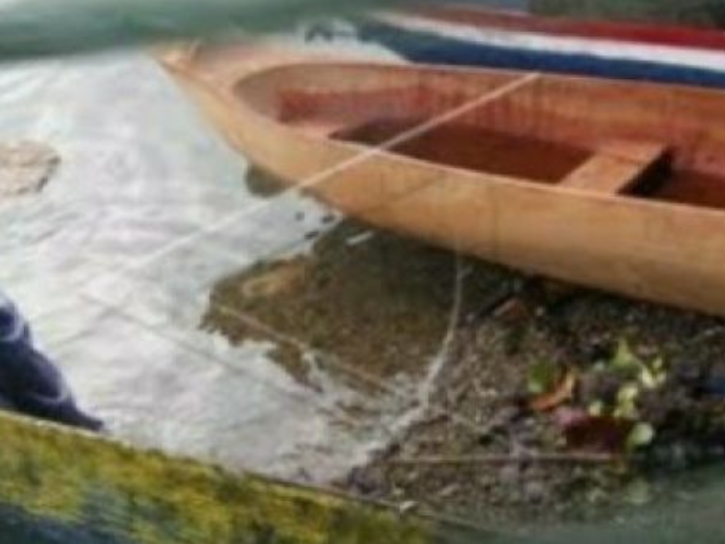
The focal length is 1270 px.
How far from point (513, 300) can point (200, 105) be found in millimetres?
2552

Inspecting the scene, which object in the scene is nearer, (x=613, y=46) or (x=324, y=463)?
(x=324, y=463)

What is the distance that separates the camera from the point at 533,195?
243 inches

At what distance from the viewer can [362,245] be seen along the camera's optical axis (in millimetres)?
7968

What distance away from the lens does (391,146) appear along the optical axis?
746 cm

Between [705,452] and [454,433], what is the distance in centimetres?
118

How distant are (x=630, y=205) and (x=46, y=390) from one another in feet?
9.07

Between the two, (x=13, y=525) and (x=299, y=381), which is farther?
(x=299, y=381)

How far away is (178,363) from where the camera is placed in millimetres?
7455

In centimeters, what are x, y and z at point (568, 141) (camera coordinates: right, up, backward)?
(117, 74, -734)

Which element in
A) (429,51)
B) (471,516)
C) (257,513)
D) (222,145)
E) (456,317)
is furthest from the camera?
(222,145)

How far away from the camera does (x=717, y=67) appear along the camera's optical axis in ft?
23.1

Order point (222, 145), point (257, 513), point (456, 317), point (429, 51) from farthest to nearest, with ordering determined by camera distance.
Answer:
1. point (222, 145)
2. point (429, 51)
3. point (456, 317)
4. point (257, 513)

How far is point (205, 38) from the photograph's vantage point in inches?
154

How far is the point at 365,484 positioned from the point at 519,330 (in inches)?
52.4

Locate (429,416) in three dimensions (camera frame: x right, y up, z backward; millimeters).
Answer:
(327, -716, -6325)

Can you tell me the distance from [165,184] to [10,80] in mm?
3445

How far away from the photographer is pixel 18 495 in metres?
4.92

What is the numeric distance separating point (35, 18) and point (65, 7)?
14 cm

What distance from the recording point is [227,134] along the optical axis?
794 centimetres

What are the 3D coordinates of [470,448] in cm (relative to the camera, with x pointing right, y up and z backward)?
(50, -82, -597)

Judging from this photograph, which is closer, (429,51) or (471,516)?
(471,516)

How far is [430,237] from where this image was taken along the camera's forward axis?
6906mm
